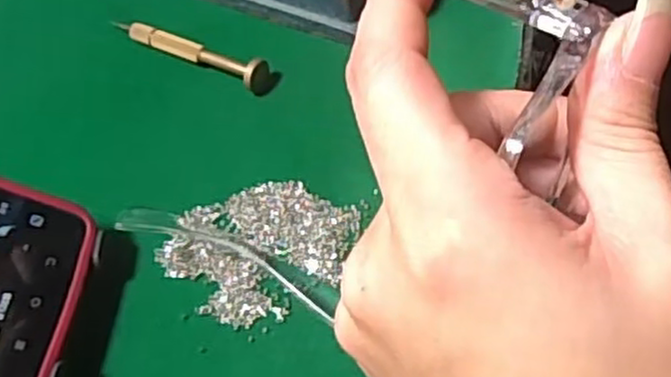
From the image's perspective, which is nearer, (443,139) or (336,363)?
(443,139)

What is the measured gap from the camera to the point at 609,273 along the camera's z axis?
0.127 meters

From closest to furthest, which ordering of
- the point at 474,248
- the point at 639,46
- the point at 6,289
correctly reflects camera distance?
1. the point at 474,248
2. the point at 639,46
3. the point at 6,289

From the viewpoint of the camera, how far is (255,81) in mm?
340

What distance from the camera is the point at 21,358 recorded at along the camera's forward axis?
0.262m

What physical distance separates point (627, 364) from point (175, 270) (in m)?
0.209

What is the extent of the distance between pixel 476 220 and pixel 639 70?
0.175ft

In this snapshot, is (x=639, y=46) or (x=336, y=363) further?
(x=336, y=363)

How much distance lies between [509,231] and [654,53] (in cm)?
5.5

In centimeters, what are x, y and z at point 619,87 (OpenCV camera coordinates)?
(5.9, -2.1, 14.5)

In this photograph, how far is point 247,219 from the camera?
0.305 m

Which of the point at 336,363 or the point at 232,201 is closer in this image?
the point at 336,363

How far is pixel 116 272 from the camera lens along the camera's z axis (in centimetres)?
30.0

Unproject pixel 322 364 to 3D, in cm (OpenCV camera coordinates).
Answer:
(-0.4, 6.6, 27.4)

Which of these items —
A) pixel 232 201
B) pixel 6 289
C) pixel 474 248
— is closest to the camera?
pixel 474 248

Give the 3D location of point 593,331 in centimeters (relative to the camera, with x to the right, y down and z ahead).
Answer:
(4.5, 2.5, 12.2)

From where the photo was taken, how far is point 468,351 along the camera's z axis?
128 mm

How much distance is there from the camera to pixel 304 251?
295 millimetres

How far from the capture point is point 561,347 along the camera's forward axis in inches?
4.81

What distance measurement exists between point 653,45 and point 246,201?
0.198 meters

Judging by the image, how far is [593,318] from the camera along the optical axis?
0.402ft

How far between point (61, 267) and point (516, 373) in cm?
20.3
